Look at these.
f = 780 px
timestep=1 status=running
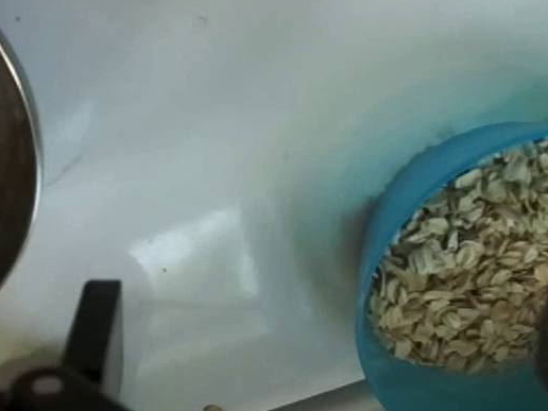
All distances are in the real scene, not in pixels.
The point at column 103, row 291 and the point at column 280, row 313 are 15.9 cm apart.
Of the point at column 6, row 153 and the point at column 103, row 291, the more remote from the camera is the point at column 6, row 153.
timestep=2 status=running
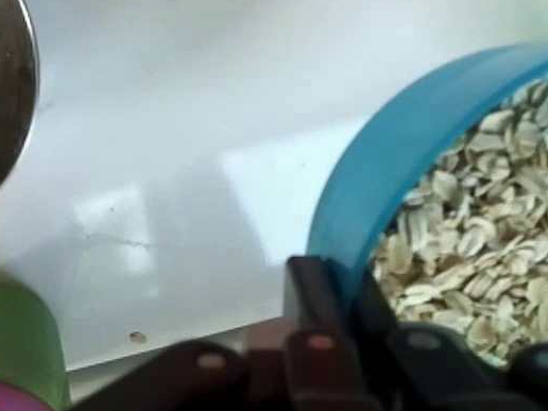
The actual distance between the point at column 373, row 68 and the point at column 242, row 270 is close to 10.5 cm.
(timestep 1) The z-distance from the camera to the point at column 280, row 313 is 29.9 cm.
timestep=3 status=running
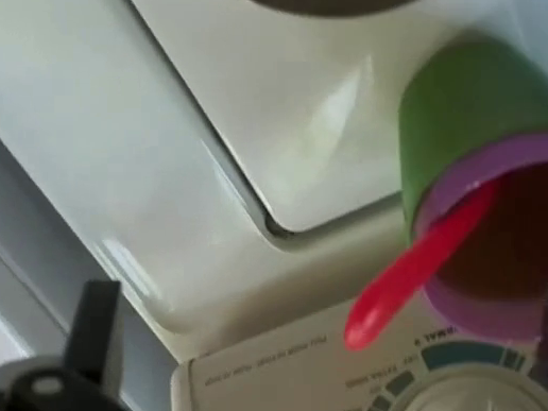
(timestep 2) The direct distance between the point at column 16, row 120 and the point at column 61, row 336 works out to 13.1 cm.
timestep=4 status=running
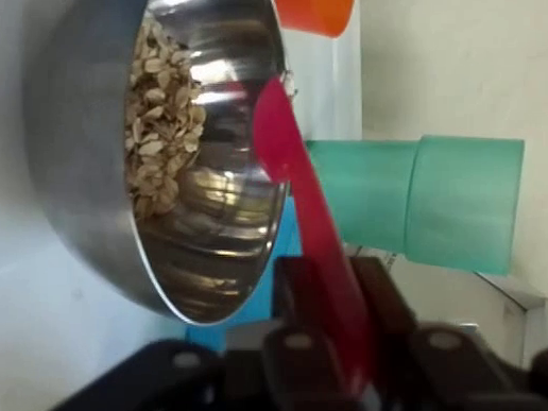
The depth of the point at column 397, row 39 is 75.8 cm.
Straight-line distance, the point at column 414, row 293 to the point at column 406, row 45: 24.9 cm.
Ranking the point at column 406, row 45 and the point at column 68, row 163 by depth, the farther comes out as the point at column 406, row 45.
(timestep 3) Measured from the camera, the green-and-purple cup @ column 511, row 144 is 24.3 cm away.
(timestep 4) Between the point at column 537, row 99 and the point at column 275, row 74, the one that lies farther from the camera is the point at column 537, row 99.
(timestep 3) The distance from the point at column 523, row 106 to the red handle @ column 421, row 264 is 6.9 cm.
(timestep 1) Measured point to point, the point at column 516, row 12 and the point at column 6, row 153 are 17.1 cm apart.
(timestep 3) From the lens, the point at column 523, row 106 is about 26.1 cm away.
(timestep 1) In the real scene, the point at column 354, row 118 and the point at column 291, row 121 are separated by 2.1 cm, point to point.
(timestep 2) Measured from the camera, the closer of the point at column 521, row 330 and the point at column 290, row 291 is the point at column 290, row 291.
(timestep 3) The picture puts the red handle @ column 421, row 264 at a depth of 22.9 cm.
